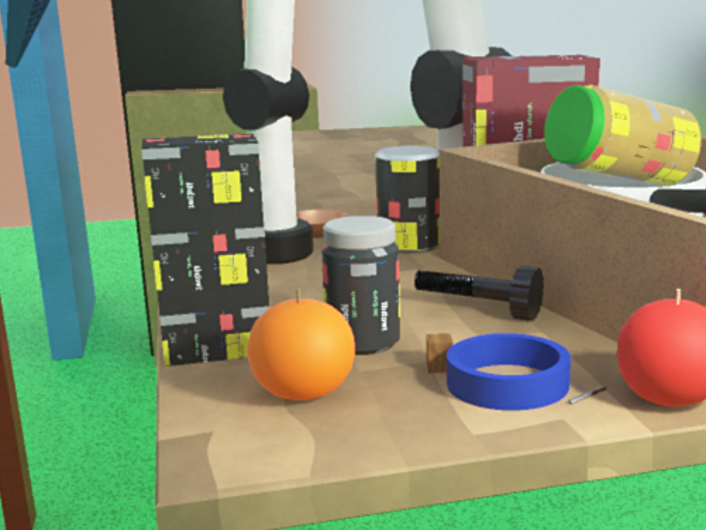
**What depth would a depth sensor at the camera report for the point at (567, 382) (centimeters)? Round it.**
66cm

**Distance to the jar at (364, 279) exceeds distance to the point at (664, 381) by how much (centimeters)? Round it.**
12cm

**Tell me how far into the scene the bolt at (515, 292) sits, measured from the camera. Measure in centimeters. Round it.**
80cm

**What's the depth of the point at (313, 364) in this frame (centimeters)? Round it.**
64cm

**Which has the larger depth value, the point at (400, 226) or the point at (491, 464)?**
the point at (400, 226)

**Can you estimate how far the point at (491, 464) is from the jar at (364, 279) (centimeters)? Round it.**
20cm

**How far from the camera would you say the point at (434, 238) is (centimeters)? Round it.**
105cm

**How much is the distance from the bolt at (515, 292) to the point at (567, 382) (centimeters)? Round it.**
15cm

